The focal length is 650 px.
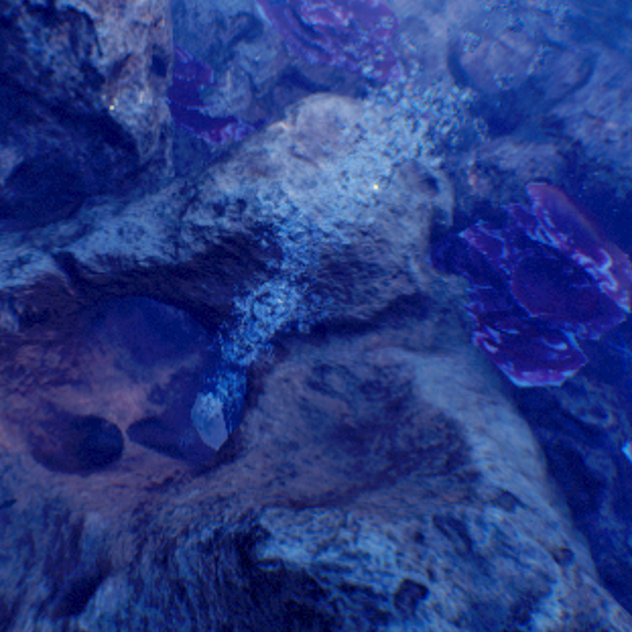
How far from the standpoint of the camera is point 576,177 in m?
6.00

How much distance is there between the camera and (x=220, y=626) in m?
3.56

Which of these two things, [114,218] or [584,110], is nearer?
[114,218]

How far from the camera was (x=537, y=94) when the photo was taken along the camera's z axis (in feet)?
20.8

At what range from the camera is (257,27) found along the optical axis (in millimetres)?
5874

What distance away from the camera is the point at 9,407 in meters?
4.69

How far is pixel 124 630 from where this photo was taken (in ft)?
11.9

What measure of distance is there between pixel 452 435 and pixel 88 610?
243cm

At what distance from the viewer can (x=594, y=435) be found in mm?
5272

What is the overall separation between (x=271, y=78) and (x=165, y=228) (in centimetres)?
237

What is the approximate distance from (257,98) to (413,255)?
2251 mm

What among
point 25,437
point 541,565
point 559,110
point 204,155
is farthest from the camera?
point 559,110

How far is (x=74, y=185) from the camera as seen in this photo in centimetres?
481

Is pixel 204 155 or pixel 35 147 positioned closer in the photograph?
pixel 35 147

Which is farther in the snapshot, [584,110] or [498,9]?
[498,9]

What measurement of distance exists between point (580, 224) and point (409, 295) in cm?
140

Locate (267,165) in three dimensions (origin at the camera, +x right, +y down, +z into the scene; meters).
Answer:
(-0.36, -1.05, 4.41)

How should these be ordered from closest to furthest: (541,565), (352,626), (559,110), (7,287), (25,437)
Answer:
(352,626), (541,565), (7,287), (25,437), (559,110)

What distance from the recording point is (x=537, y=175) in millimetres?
5871

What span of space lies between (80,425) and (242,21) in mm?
3948

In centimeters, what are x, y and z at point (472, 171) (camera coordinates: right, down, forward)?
(132, -129, 592)

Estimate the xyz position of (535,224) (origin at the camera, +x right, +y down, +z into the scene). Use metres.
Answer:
(1.64, -0.73, 5.33)

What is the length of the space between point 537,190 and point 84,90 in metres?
3.50
